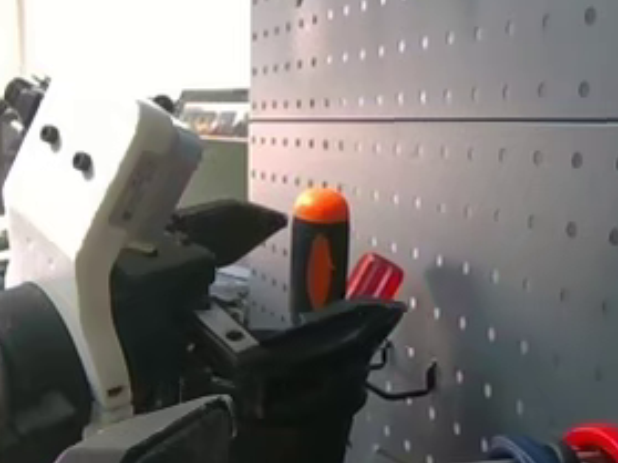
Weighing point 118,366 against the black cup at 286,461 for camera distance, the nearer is point 118,366.
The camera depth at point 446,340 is 0.386 m.
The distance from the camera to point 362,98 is 0.483 m.
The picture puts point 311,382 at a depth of 0.319 m.
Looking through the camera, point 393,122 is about 0.443 m away.
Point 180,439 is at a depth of 0.089 m.
